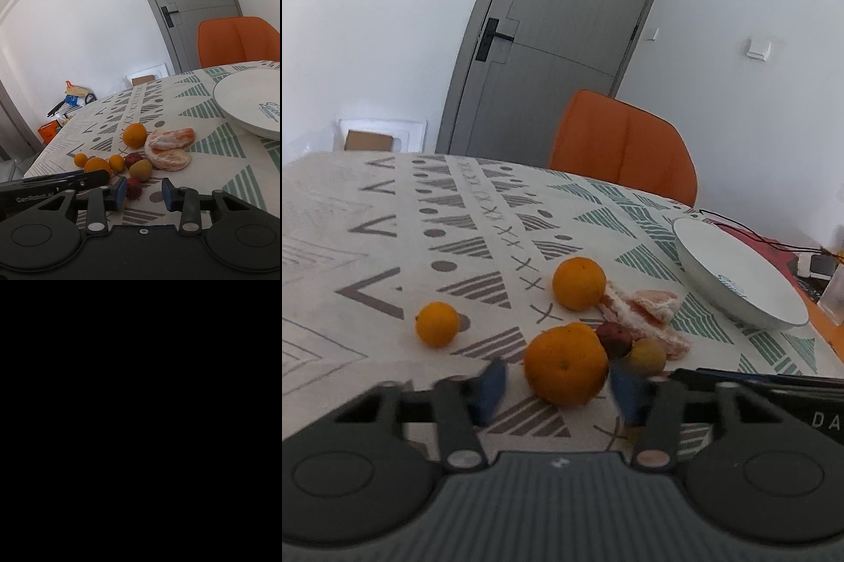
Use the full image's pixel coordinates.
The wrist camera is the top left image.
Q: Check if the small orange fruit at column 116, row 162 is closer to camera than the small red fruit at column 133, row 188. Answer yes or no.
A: no
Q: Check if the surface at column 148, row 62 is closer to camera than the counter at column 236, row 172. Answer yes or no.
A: no
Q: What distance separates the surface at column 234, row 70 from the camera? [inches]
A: 13.5 inches
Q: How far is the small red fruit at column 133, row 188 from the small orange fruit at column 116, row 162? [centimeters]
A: 5.6 centimeters
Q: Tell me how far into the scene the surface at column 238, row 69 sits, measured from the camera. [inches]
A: 13.5 inches
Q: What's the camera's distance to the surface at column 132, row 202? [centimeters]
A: 17.3 centimeters
